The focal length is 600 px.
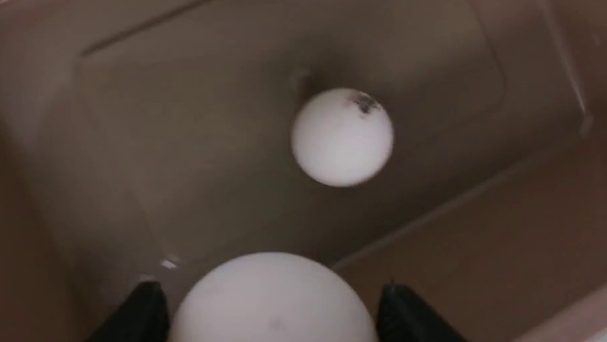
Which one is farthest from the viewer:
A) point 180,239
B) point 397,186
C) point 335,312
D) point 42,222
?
point 397,186

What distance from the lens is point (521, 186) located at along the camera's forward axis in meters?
0.29

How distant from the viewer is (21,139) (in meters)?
0.23

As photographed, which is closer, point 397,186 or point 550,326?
point 550,326

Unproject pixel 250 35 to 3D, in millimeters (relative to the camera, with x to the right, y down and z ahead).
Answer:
(-23, -59, 260)

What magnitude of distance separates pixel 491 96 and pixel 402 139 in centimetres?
4.9

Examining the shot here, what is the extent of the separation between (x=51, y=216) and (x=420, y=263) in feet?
0.51

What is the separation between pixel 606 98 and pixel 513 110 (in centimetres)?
4.4

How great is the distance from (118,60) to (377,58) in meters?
0.11

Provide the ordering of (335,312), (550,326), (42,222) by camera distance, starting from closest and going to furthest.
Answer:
(335,312) < (550,326) < (42,222)

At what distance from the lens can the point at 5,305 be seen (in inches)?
6.91

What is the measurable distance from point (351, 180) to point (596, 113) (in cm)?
14.0

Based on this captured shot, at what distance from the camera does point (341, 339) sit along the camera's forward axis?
3.91 inches

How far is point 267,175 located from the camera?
262 millimetres

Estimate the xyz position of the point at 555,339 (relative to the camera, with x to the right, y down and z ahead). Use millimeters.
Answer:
(79, 53, 196)

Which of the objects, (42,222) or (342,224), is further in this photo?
(342,224)

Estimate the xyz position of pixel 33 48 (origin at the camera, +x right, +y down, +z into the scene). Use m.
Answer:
(-0.109, -0.050, 0.237)

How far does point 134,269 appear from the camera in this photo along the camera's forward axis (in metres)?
0.25

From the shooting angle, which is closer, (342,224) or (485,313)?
(485,313)

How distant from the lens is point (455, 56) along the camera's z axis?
28.5 cm

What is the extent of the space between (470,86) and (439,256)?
0.269 feet

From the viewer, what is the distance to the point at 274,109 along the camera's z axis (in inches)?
10.35

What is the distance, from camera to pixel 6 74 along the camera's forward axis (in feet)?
0.77
